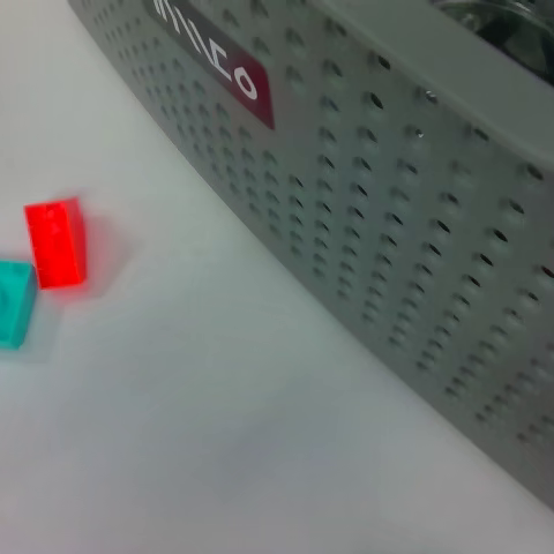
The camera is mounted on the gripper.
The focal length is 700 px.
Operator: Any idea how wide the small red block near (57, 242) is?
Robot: ~2.2 centimetres
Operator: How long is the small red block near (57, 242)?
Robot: ~3.2 centimetres
